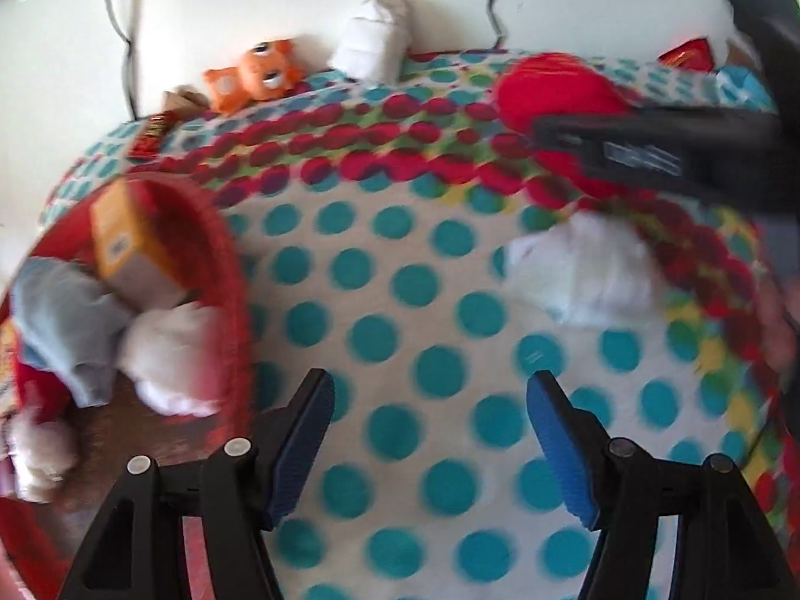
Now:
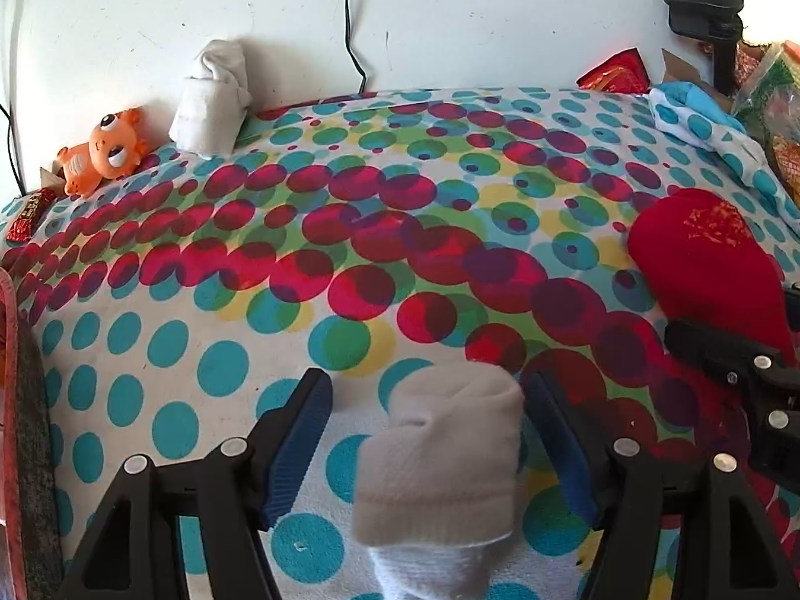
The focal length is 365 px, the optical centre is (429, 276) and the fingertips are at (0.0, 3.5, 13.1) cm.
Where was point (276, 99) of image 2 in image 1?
[425, 46]
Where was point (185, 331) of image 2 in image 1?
[408, 213]
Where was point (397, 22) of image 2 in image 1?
out of view
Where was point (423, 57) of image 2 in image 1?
[546, 27]
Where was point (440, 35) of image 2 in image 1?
[561, 11]
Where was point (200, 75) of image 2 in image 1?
[373, 17]
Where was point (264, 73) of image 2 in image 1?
[416, 23]
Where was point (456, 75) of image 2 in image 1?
[569, 44]
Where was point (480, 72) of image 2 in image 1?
[588, 43]
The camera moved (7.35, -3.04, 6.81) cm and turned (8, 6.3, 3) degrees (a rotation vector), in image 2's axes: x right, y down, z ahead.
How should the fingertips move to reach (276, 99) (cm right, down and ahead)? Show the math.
Same point in image 1: (425, 46)
Lens distortion: too large to triangulate
Depth ≈ 25.0 cm
Right of the camera ≈ -12.3 cm
Down from the camera ≈ -14.2 cm
Offset = (right, down, depth) - fingertips = (-12.3, -14.2, 25.0) - (0.0, 3.5, 13.1) = (-12.3, -17.7, 11.9) cm
Between the fingers? no
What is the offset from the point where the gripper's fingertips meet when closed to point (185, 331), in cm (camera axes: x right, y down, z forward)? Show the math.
Same point in image 1: (408, 213)
Lens distortion: too large to triangulate
Depth ≈ 13.4 cm
Right of the camera ≈ -10.8 cm
Down from the camera ≈ 2.5 cm
Offset = (right, down, depth) - fingertips = (-10.8, 2.5, 13.4) - (0.0, 3.5, 13.1) = (-10.8, -1.0, 0.3) cm
Between the fingers? no
